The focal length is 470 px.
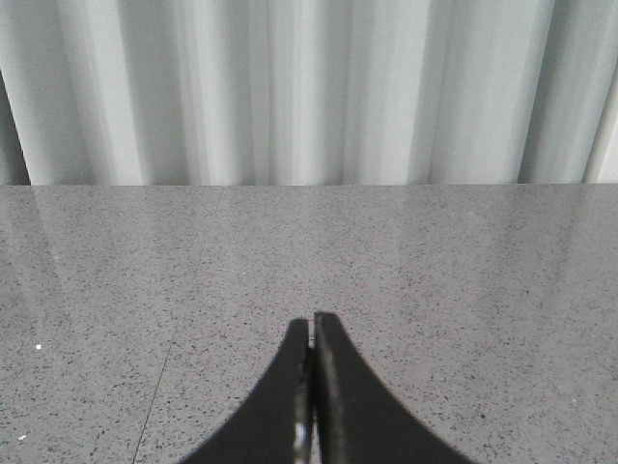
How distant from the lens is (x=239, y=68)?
0.64 meters

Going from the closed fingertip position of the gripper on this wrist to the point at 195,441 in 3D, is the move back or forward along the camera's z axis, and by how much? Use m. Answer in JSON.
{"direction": "forward", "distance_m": 0.204}

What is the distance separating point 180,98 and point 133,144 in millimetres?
93

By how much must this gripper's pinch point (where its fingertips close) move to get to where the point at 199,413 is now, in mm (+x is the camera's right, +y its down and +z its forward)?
(-79, 105, 224)

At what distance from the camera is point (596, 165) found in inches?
28.64

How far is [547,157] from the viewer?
0.73 metres

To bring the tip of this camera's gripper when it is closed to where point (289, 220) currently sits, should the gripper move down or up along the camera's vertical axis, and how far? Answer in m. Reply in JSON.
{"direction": "up", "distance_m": 0.032}

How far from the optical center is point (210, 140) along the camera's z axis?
2.251 feet

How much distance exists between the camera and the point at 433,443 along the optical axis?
0.213 ft

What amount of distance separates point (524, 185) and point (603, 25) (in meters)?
0.23

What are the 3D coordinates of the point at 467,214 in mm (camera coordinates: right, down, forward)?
(215, -9, 634)

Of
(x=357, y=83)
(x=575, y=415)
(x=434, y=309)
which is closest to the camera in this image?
(x=575, y=415)

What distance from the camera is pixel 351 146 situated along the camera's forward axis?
0.72 meters

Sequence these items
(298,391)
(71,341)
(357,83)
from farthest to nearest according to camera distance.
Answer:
(357,83) > (71,341) > (298,391)

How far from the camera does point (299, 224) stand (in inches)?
23.59

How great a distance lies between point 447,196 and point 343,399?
0.64 meters

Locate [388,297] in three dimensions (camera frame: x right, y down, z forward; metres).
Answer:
(0.081, 0.075, 0.465)

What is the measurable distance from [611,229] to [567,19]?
0.941 feet

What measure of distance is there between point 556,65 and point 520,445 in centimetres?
55.1

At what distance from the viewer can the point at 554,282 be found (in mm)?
492

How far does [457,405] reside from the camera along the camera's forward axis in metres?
0.35

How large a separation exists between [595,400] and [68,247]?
0.53 meters

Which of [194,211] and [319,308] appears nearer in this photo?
[319,308]

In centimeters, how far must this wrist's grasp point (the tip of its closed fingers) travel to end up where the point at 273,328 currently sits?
31.3

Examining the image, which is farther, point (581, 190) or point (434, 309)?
point (581, 190)

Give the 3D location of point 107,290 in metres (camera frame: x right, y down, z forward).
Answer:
(-0.195, 0.068, 0.470)
